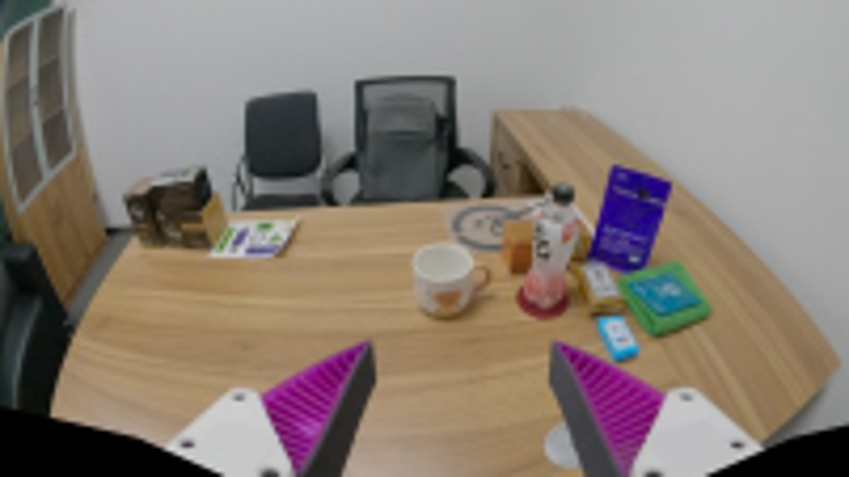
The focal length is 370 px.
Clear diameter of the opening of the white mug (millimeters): 82
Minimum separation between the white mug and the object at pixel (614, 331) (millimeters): 197
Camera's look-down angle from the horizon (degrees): 36
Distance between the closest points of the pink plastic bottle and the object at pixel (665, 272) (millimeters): 118
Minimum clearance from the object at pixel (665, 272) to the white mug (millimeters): 229
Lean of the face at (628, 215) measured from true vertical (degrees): 11
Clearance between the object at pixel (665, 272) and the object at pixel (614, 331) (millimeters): 39
